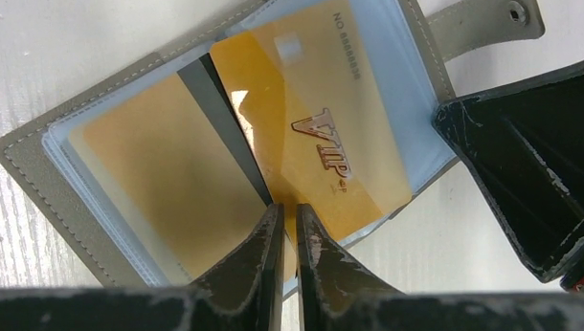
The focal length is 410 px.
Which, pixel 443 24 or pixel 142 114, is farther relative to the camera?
pixel 443 24

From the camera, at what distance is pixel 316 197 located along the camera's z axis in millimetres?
156

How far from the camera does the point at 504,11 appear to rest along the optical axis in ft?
0.484

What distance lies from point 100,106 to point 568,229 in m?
0.146

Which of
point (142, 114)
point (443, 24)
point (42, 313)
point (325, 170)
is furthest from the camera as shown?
point (443, 24)

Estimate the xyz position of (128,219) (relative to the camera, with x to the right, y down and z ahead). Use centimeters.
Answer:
(-5.4, 1.8, 13.6)

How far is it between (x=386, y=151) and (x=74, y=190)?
11.3 centimetres

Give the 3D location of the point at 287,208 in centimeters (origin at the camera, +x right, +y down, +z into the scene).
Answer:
(-0.2, 1.6, 15.3)

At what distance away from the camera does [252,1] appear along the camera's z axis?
0.151 metres

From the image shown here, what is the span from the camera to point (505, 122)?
0.465 ft

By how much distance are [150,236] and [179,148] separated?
1.23 inches

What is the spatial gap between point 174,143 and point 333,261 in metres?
0.072

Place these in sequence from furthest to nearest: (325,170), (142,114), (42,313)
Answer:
(325,170) → (142,114) → (42,313)

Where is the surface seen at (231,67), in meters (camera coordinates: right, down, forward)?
(-0.021, -0.033, 0.139)

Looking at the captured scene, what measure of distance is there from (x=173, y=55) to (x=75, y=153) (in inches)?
1.75

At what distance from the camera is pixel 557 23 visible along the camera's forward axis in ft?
0.670

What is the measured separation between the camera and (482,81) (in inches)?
7.54

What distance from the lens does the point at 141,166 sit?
13.4 centimetres

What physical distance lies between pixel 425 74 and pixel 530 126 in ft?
0.165

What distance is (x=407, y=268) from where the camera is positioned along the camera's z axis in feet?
0.614

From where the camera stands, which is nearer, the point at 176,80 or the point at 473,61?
the point at 176,80

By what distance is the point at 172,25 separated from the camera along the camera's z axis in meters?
0.143
